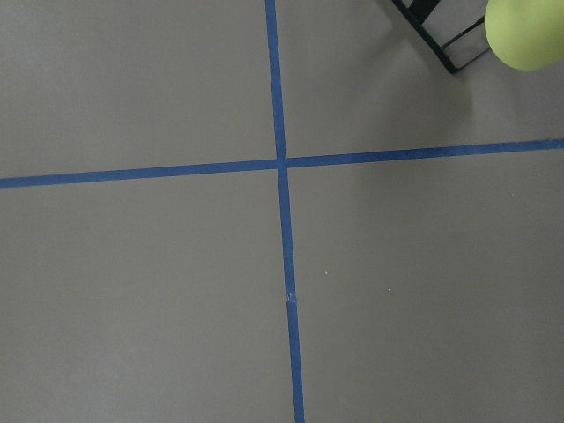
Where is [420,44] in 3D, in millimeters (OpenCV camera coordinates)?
(137, -168, 406)

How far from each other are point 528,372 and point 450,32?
35.3cm

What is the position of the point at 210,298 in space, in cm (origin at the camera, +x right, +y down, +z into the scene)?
(-7.3, 8.6, 41.6)

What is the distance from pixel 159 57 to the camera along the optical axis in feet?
1.34

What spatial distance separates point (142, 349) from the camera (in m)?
0.42

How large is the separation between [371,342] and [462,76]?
0.28m

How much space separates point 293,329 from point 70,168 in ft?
0.91

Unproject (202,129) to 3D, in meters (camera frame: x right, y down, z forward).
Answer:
(-0.080, -0.085, 0.410)

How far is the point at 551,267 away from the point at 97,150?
1.554 feet

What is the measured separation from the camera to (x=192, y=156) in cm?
41.1

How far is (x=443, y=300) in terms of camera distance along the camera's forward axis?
1.366ft

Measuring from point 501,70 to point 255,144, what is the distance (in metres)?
0.26

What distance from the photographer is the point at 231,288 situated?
41.5 centimetres

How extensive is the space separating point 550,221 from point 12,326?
0.56 metres

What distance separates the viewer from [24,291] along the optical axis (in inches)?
16.38

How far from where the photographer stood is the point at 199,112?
410 mm

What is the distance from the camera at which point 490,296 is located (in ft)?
1.36

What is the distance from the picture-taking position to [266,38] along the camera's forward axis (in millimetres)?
407
